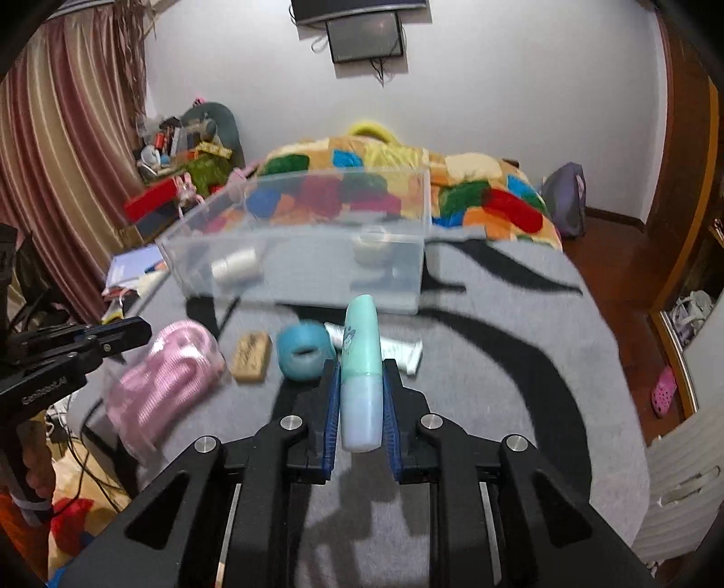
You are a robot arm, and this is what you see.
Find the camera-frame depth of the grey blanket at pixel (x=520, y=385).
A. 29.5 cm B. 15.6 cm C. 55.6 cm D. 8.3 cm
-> B
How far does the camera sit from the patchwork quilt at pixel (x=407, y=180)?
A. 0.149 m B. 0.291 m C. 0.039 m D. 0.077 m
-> B
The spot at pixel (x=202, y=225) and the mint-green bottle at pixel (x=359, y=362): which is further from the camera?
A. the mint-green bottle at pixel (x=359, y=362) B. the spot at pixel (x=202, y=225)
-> B
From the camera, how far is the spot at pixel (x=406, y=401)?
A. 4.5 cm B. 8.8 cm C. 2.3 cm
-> B
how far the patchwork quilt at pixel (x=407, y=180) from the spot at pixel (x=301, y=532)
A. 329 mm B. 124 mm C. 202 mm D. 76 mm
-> A
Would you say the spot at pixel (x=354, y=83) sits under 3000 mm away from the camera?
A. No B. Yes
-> B
